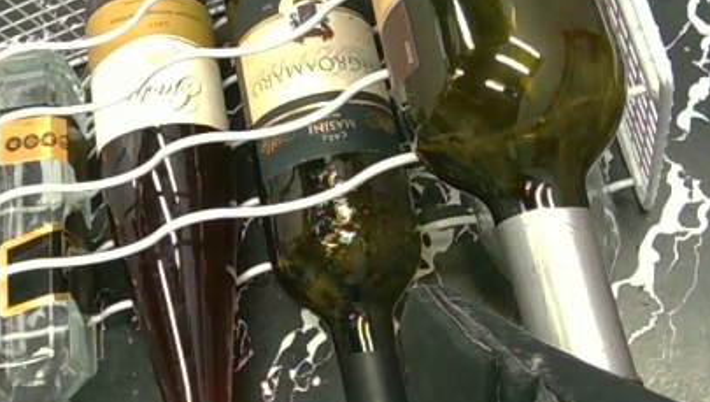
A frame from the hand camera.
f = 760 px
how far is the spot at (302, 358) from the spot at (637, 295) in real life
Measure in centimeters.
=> 16.8 centimeters.
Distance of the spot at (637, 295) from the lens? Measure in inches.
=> 14.9 inches.
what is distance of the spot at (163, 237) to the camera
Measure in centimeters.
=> 38.3 centimeters.
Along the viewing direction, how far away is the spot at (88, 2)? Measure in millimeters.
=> 424 millimeters.
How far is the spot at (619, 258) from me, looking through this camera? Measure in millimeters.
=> 386 millimeters.
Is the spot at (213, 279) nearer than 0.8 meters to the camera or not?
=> Yes.
